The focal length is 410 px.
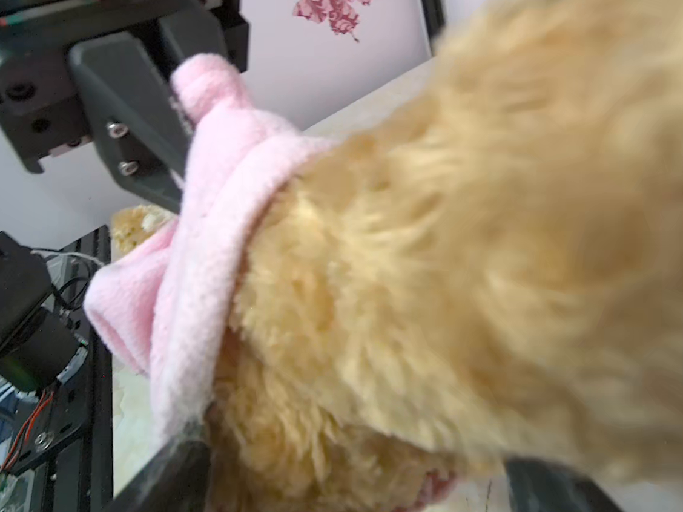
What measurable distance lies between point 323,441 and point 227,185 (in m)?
0.057

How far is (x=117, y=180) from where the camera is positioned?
17.4 centimetres

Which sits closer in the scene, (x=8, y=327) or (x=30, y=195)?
(x=8, y=327)

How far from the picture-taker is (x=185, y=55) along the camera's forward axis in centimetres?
13.9

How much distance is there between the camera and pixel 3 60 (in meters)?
0.120

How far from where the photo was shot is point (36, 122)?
152 millimetres

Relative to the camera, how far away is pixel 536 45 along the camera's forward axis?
0.049 m

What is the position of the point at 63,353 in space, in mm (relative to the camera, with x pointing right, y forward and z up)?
(-273, 425, -88)

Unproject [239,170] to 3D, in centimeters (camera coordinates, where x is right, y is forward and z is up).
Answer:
(-2.4, 9.6, 1.9)

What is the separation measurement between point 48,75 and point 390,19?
77.4cm

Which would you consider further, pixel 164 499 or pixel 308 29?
pixel 308 29

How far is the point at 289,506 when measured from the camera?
0.321 ft

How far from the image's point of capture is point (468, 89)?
5.4 cm

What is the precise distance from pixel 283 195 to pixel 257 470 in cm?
5.7

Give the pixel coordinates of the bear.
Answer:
(608,208)

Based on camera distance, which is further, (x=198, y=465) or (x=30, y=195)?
(x=30, y=195)

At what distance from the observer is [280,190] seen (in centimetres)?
8.9

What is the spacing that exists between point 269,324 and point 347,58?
0.779m
